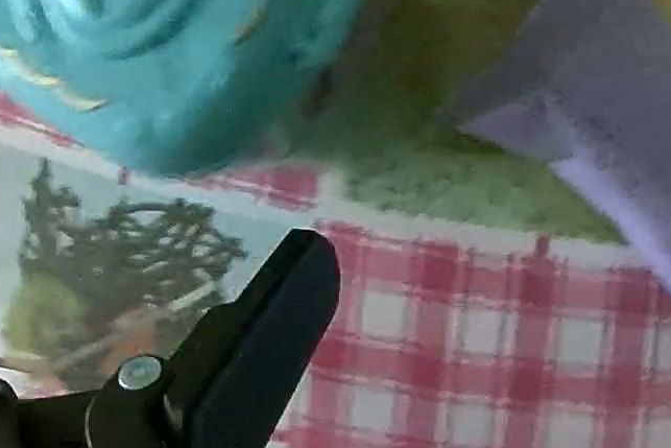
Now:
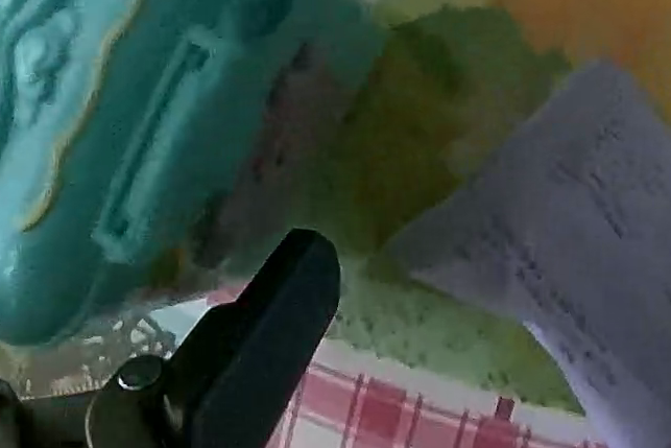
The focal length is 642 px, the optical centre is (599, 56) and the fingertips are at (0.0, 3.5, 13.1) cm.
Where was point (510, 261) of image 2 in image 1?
[546, 96]
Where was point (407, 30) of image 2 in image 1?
out of view
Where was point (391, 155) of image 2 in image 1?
[431, 46]
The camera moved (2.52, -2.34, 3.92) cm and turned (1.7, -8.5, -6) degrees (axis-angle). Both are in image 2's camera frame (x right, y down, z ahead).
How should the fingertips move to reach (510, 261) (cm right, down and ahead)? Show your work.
In image 1: (546, 96)
Lens distortion: small
With the camera's turn undone = (546, 96) rotated by (-1.7, 8.5, 6) degrees = (636, 114)
Disparity in y = 114 - 261 = -147 px
Pixels from centre = 114 - 56 = 58 px
Depth = (focal length * move down - pixels from centre * move ahead) / disparity = (642 * (-2.34) - 58 * 3.92) / (-147) = (-1502.28 - 227.36) / (-147) = -1729.64 / (-147) = 11.8 cm
Right of the camera = (x - centre x) * depth / focal length = (510 - 599) * 11.8 / 642 = -1.6 cm
Down from the camera = (y - centre y) * depth / focal length = (261 - 56) * 11.8 / 642 = 3.8 cm
Offset = (right, down, depth) - fingertips = (-1.6, 3.8, 11.8) - (0.0, 3.5, 13.1) = (-1.6, 0.3, -1.3) cm
If I closed now, would that point be between the fingertips? yes
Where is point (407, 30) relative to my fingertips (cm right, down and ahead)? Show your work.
In image 1: out of view, so can't triangulate
Depth by eye ≈ 14.5 cm
Right of the camera ≈ -4.5 cm
Down from the camera ≈ -0.6 cm
Offset = (right, down, depth) - fingertips = (-4.5, -0.6, 14.5) - (0.0, 3.5, 13.1) = (-4.5, -4.1, 1.4) cm
If I closed now, would that point be between the fingertips? no
